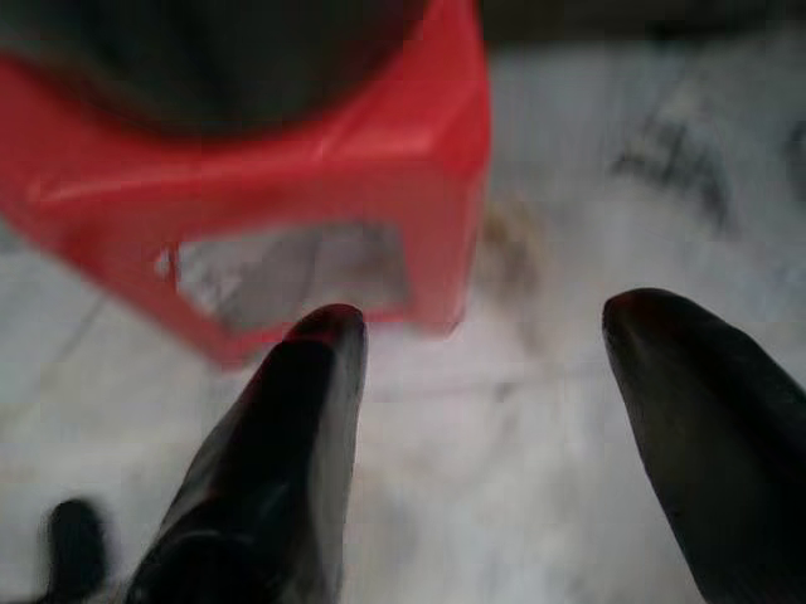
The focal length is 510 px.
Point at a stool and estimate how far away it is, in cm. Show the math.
Position in the image: (121, 200)
Opposite edges: (15, 227), (487, 162)
Size in the image = sqrt((487 - 15)^2 + (227 - 162)^2) = 476 px
True size: about 25.9 cm
Depth = focal length * true size / size in the image = 510 * 25.9 / 476 = 27.8 cm
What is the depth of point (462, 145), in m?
0.282
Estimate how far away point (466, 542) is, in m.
0.635
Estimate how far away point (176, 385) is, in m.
0.655
